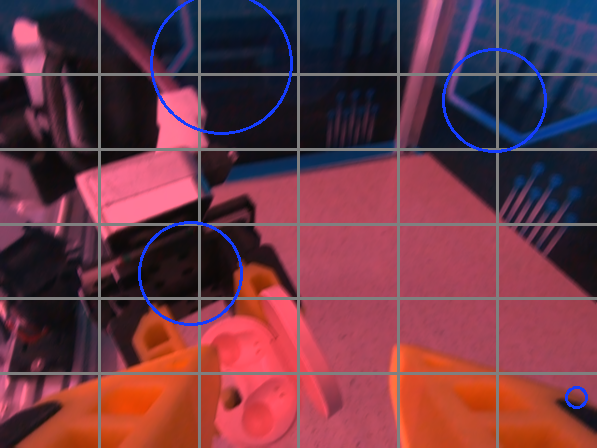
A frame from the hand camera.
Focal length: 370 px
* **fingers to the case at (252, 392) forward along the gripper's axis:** 4.1 centimeters.
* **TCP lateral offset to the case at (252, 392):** 2.2 centimeters to the left.
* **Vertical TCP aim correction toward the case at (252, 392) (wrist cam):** Down.
